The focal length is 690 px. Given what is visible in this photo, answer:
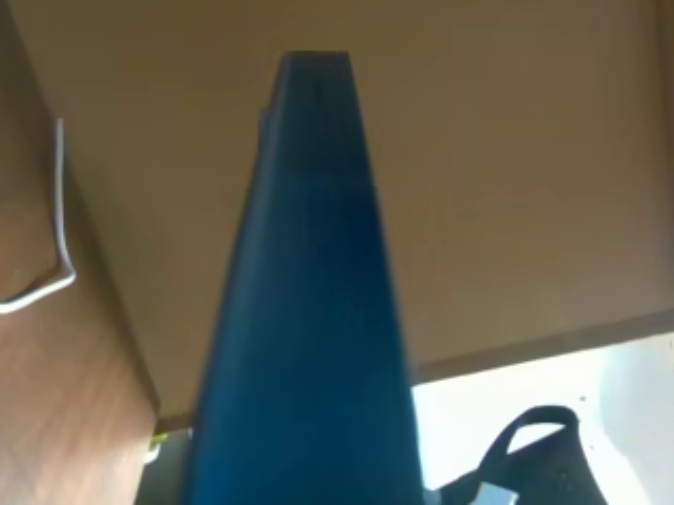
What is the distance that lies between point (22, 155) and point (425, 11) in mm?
497

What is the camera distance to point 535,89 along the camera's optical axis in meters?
0.877

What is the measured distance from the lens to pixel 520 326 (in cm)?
95.7

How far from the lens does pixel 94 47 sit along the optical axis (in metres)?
0.853

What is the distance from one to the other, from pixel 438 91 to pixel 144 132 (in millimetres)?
375

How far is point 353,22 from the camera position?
0.851m

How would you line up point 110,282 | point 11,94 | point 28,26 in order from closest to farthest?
point 11,94
point 28,26
point 110,282

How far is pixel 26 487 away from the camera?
1.850 feet

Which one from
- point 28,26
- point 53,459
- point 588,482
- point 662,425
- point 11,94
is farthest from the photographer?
point 662,425

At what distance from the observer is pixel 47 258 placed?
29.11 inches

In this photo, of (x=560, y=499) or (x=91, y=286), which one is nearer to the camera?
(x=560, y=499)

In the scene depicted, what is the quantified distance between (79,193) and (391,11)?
0.459m

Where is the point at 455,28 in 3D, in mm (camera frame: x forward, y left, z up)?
(856, -143, 271)

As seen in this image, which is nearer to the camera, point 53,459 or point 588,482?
point 588,482

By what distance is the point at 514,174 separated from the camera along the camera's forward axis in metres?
0.903

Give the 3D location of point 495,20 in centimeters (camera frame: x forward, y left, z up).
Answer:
(85.5, -19.1, 28.0)

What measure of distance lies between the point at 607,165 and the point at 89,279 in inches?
26.70

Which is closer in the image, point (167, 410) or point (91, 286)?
point (91, 286)

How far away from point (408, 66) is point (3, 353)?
56.8cm

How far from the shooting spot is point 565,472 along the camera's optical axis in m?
0.256

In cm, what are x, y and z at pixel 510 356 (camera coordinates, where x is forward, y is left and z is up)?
(95.9, -24.1, -14.6)

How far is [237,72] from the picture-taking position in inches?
34.03

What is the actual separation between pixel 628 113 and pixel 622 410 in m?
2.353
